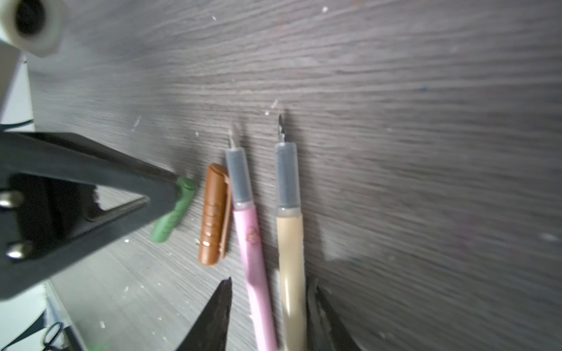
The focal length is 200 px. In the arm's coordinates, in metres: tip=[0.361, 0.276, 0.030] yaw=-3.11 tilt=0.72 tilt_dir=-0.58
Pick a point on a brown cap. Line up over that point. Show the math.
Brown cap: at (213, 216)
Going straight down, the gripper lands at: (282, 277)
Gap right in the picture: about -0.039 m
Gap up in the picture: about 0.027 m
Picture right, in the arm's axes = (cos(yaw), sin(yaw)) = (cos(-3.11), sin(-3.11)) = (-1.000, -0.032)
Picture up, in the arm's axes = (-sin(yaw), cos(yaw)) = (0.032, -1.000)
Move = gap right * picture right + gap up * picture up = -0.039 * (-1.000, -0.032) + 0.027 * (0.032, -1.000) = (0.040, -0.026) m
Goal = tip + move = (0.361, 0.276) + (0.040, -0.026) = (0.401, 0.250) m
Length of the move = sqrt(0.040^2 + (-0.026)^2) = 0.048 m
Lined up before the move (within 0.02 m)? 0.048 >= 0.02, so no
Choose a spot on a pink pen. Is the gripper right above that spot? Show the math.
Pink pen: at (251, 243)
Going straight down, the gripper lands at: (282, 277)
Gap right in the picture: about -0.012 m
Gap up in the picture: about 0.017 m
Picture right, in the arm's axes = (cos(yaw), sin(yaw)) = (cos(-3.11), sin(-3.11)) = (-1.000, -0.032)
Picture up, in the arm's axes = (-sin(yaw), cos(yaw)) = (0.032, -1.000)
Move = gap right * picture right + gap up * picture up = -0.012 * (-1.000, -0.032) + 0.017 * (0.032, -1.000) = (0.013, -0.017) m
Goal = tip + move = (0.361, 0.276) + (0.013, -0.017) = (0.374, 0.259) m
Length of the move = sqrt(0.013^2 + (-0.017)^2) = 0.021 m
Lined up (within 0.02 m)? 0.021 >= 0.02, so no
